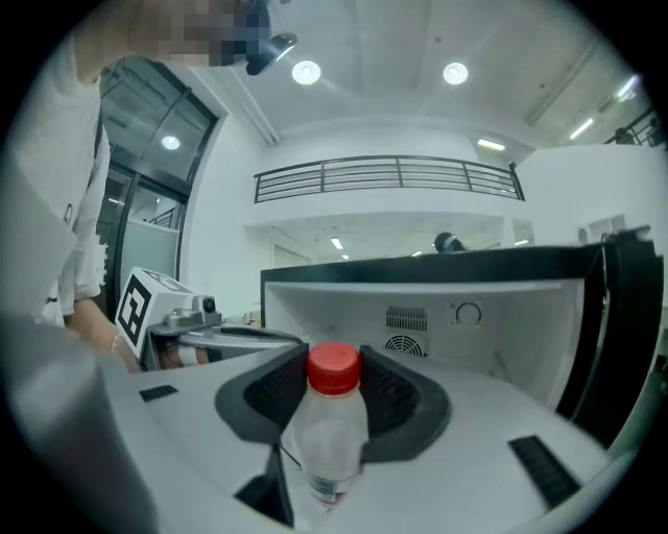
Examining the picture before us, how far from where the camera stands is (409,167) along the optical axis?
271.3 cm

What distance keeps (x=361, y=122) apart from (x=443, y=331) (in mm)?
4547

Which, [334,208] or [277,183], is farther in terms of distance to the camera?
[277,183]

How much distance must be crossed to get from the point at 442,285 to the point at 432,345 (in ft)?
0.800

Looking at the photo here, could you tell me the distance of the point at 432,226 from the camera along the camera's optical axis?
3.609m

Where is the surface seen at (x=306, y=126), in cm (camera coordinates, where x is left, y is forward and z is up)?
(77.5, 305.9, 348.9)

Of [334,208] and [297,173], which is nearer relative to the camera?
[334,208]

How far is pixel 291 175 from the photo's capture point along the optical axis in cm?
305.6

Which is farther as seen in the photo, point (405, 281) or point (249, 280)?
point (249, 280)

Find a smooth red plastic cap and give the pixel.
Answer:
(334, 368)

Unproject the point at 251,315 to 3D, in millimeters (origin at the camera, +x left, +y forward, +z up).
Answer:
(1586, 2585, -886)

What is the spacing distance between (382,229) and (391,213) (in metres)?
1.508

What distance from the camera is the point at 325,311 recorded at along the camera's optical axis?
0.369m

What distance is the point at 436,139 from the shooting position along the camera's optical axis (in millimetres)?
2714

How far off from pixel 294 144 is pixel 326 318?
4.361 meters

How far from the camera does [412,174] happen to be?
2696 millimetres

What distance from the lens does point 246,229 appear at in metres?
3.051

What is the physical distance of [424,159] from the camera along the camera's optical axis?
2.637m
